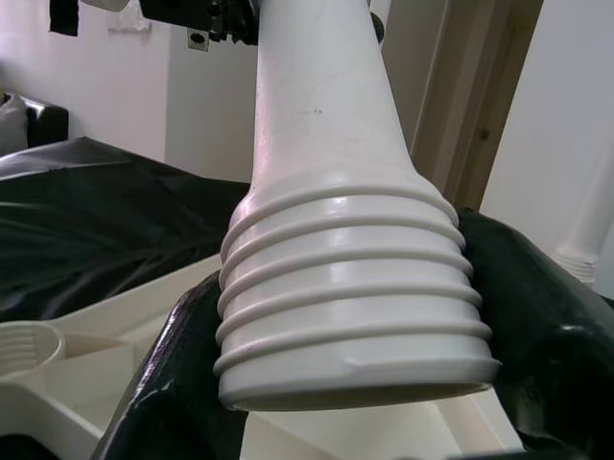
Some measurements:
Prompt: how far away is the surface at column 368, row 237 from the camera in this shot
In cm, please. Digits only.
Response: 6.1

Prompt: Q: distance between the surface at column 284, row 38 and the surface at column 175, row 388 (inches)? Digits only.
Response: 3.2

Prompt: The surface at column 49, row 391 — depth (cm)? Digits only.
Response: 20.5

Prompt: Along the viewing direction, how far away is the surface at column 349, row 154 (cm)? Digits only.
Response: 7.5

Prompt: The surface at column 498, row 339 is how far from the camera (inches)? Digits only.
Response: 2.5

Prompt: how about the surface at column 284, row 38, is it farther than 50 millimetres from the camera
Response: Yes

